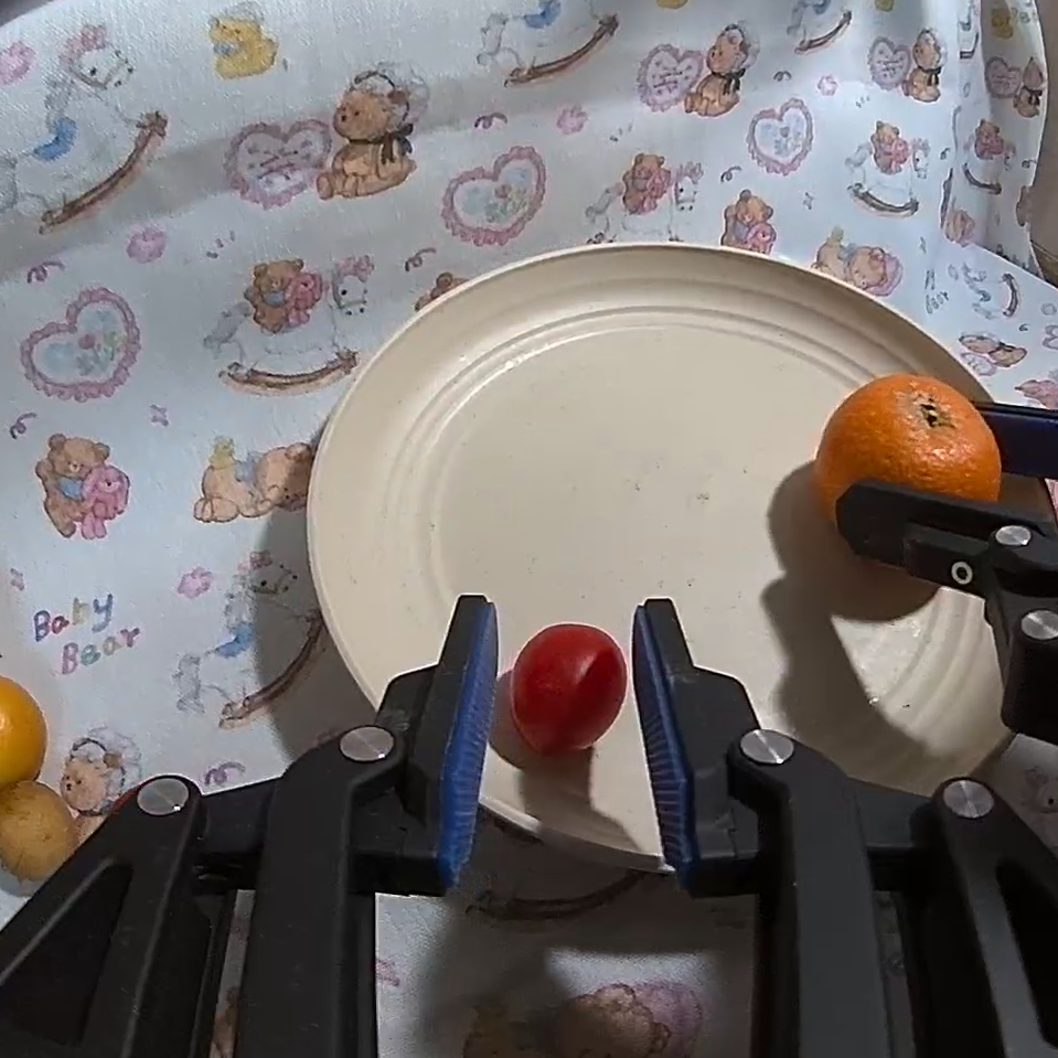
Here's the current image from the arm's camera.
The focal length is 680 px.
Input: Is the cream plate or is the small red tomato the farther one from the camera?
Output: cream plate
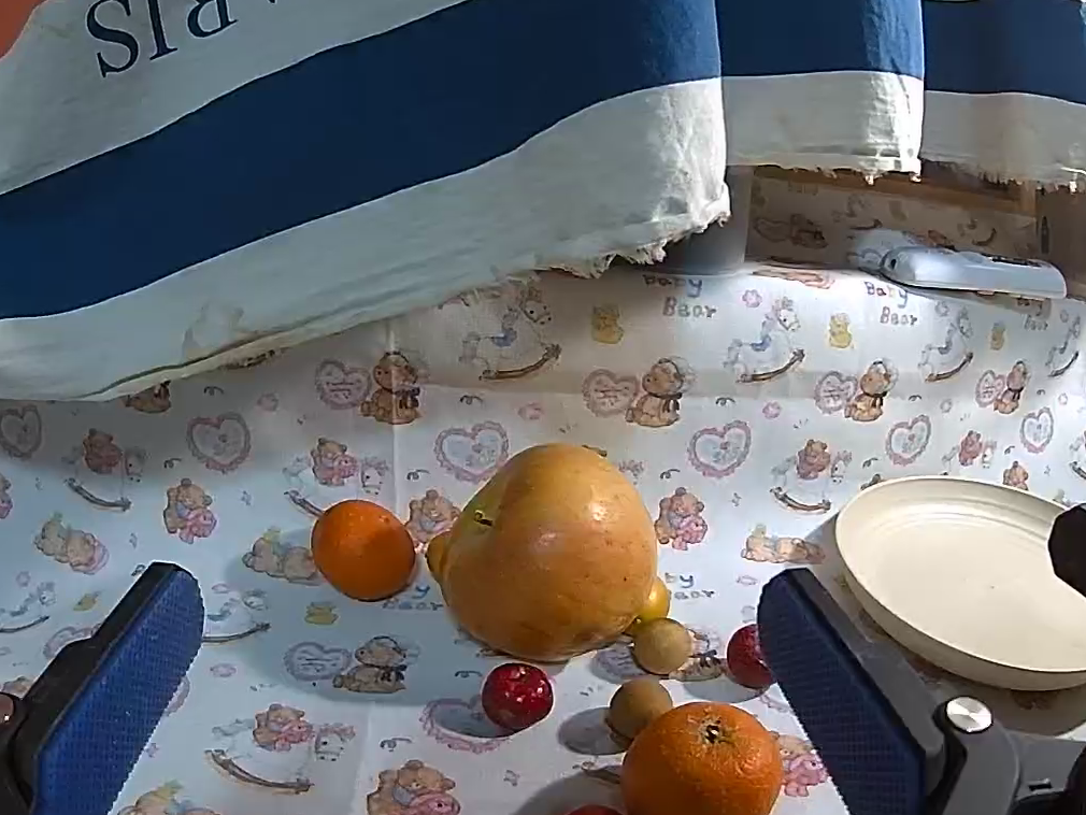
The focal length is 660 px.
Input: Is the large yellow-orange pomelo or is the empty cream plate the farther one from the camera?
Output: empty cream plate
